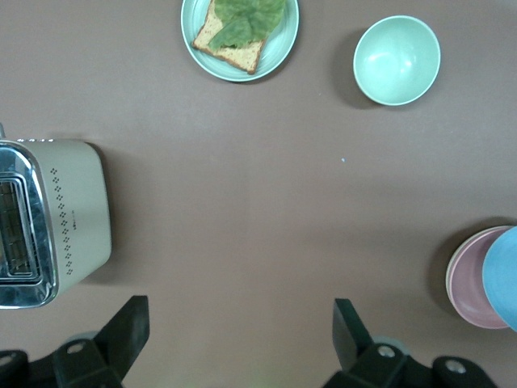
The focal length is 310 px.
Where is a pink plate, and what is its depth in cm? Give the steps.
Location: (464, 278)
Endpoints: (475, 325), (479, 232)
Size in pixels = sqrt((479 - 475)**2 + (325 - 232)**2) = 93 px
Physical size ~ 17.4 cm
Distance from the camera = focal length * physical size / size in pixels = 310 * 17.4 / 93 = 58.0 cm
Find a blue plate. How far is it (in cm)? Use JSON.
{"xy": [280, 40], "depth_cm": 53.5}
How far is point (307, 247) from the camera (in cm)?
60.6
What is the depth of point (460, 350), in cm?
62.4
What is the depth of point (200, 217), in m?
0.607
